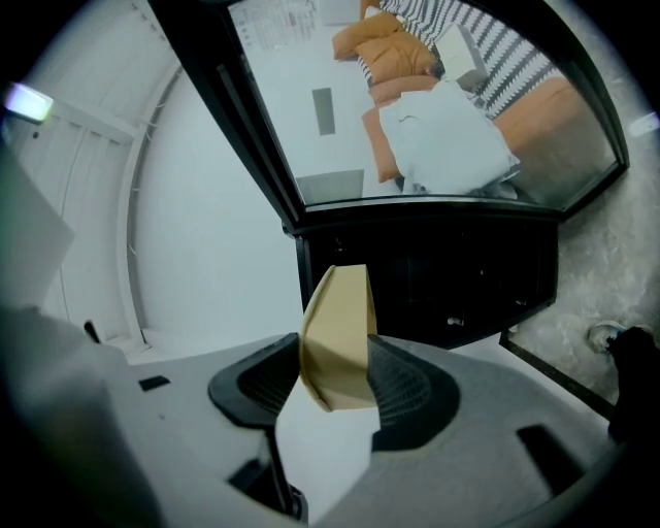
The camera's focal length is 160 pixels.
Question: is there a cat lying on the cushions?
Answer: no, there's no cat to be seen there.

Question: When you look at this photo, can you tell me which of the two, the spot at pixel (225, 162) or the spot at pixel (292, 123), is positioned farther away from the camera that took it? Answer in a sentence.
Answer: My answer is the spot at pixel (225, 162).

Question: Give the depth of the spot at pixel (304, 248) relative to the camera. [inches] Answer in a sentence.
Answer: It's about 14.2 inches away.

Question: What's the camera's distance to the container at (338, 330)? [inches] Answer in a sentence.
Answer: That's 3.9 inches.

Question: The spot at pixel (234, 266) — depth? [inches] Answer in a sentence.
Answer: The camera is 29.1 inches from the spot at pixel (234, 266).

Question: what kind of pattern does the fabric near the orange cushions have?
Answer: dark and white zigzag stripes

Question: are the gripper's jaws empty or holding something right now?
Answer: holding something

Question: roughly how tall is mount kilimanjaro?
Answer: it's about 5,895 metres above sea level.

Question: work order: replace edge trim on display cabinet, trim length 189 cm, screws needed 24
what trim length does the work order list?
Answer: 189 cm

